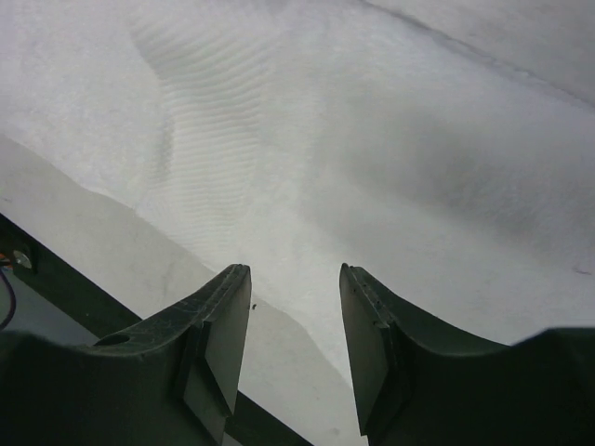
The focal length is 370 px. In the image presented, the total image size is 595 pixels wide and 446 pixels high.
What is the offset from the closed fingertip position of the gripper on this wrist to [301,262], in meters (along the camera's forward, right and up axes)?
(0.112, 0.007, -0.010)

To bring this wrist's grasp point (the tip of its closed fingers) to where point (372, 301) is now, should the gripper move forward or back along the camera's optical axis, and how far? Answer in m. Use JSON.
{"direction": "back", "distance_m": 0.051}

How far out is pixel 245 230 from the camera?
26.6 cm

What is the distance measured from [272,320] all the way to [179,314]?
0.782ft

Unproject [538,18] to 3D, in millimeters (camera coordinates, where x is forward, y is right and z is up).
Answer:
(134, 90, 75)

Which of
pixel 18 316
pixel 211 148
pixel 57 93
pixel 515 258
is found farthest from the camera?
pixel 18 316

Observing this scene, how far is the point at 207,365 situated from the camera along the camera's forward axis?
0.276 feet

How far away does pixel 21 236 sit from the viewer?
1.487 feet

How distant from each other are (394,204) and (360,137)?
4.3 centimetres

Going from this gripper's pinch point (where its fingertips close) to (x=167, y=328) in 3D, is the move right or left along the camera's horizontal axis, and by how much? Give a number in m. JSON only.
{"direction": "left", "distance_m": 0.025}

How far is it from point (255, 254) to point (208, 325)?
0.628 ft

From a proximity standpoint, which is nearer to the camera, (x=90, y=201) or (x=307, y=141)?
(x=307, y=141)

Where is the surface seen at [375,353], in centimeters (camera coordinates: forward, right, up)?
(8.8, 1.9, -3.2)

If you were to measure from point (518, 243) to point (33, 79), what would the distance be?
353mm

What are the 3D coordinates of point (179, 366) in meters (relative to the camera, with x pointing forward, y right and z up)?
(0.065, -0.021, -0.026)

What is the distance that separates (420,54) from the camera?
15.7 centimetres

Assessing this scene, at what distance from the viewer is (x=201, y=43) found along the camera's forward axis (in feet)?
0.653

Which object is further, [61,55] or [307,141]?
[61,55]

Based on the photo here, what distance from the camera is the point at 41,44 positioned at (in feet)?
0.839

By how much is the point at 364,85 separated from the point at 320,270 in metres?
0.132

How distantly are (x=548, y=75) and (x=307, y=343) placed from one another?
25.3 centimetres

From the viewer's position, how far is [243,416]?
0.464m

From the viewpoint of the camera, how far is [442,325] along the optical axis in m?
0.082

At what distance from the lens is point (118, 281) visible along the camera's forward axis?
1.343 feet

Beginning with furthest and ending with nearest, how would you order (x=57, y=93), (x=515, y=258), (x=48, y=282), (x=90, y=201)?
1. (x=48, y=282)
2. (x=90, y=201)
3. (x=57, y=93)
4. (x=515, y=258)

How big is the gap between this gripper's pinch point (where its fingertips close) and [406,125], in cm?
9.1

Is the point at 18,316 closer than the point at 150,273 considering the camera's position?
No
